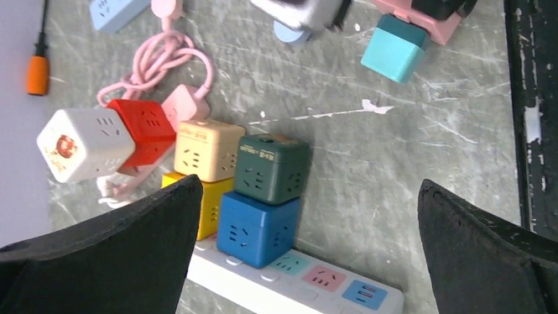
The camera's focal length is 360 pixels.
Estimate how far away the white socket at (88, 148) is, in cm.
35.1
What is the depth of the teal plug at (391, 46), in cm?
29.8
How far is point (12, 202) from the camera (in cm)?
56.8
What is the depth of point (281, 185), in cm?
34.6
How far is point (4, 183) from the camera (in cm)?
56.0
